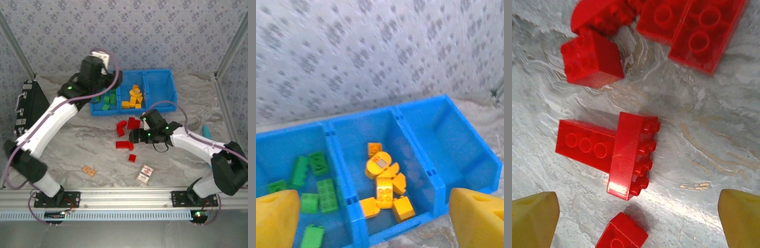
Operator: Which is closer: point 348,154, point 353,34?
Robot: point 353,34
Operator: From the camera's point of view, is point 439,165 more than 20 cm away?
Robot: Yep.
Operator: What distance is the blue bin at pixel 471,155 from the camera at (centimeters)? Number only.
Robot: 46.8
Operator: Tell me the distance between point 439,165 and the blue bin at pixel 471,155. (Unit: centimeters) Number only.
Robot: 8.1
